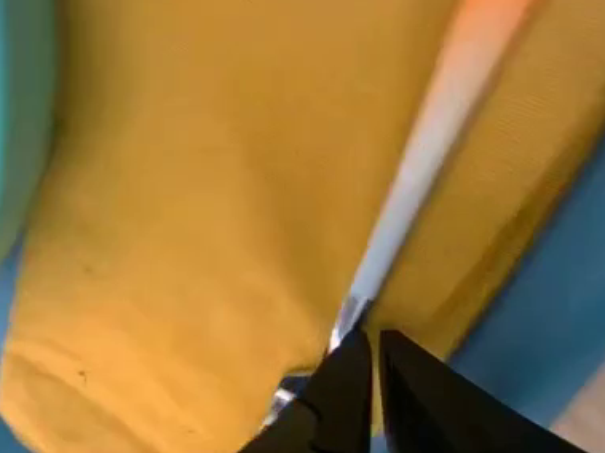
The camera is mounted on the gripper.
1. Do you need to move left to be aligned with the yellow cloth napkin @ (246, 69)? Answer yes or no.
yes
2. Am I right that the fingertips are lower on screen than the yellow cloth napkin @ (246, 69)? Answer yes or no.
yes
